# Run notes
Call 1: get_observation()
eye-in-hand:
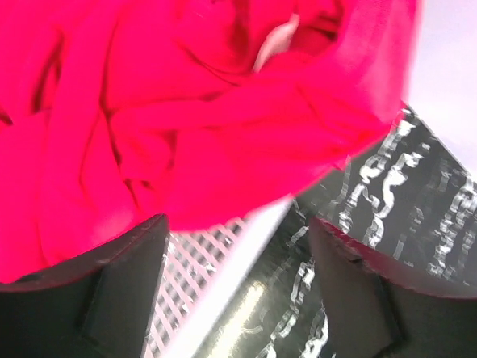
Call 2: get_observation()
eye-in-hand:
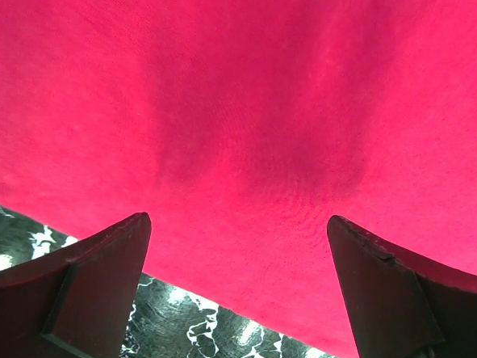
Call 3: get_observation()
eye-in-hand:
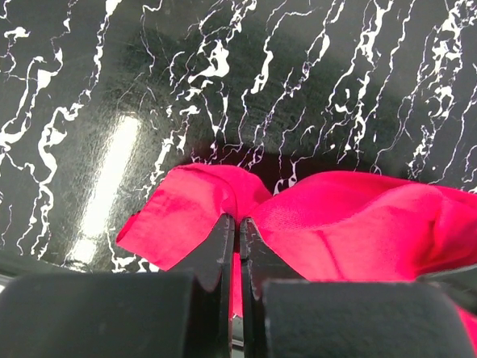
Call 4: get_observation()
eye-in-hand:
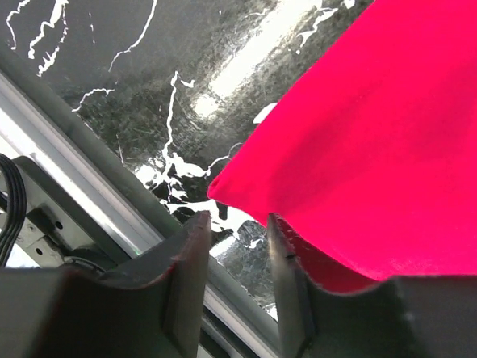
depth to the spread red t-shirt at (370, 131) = 12 cm
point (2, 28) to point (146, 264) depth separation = 8 cm
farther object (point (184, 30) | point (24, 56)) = point (24, 56)
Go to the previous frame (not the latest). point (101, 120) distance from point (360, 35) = 32 cm
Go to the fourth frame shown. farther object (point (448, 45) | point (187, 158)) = point (187, 158)
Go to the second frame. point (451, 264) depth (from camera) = 18 cm
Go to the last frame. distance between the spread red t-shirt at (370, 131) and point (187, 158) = 9 cm
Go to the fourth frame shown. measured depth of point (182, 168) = 16 cm
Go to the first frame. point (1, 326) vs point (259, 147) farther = point (259, 147)
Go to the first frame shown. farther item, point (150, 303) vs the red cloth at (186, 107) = the red cloth at (186, 107)
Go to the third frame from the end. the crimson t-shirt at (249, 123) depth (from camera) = 14 cm
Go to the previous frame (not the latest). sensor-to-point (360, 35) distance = 38 cm
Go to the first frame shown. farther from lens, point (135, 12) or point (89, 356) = point (135, 12)
